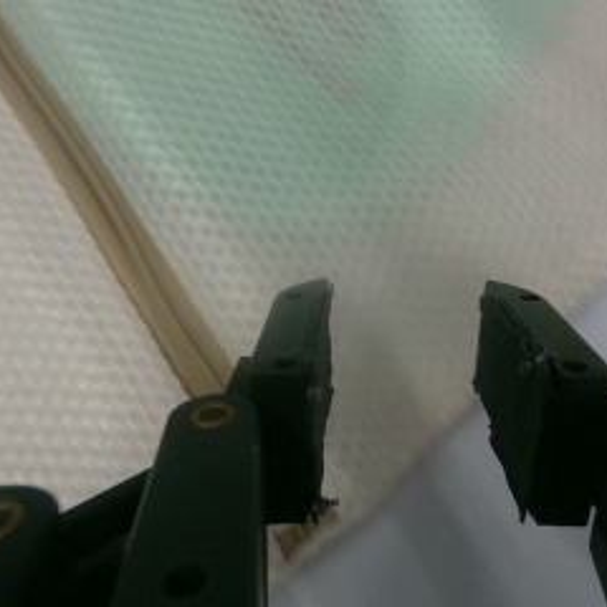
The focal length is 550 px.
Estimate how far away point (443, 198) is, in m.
0.154
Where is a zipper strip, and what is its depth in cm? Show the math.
Pixel: (115, 239)
Endpoints: (71, 201), (109, 177)
Span in pixels = √((109 - 71)² + (201 - 177)²) = 45 px
Real span ≈ 1.2 cm
Distance = focal length × real span / span in pixels = 550 × 1.2 / 45 = 14.7 cm
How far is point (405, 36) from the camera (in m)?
0.168
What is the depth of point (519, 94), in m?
0.167
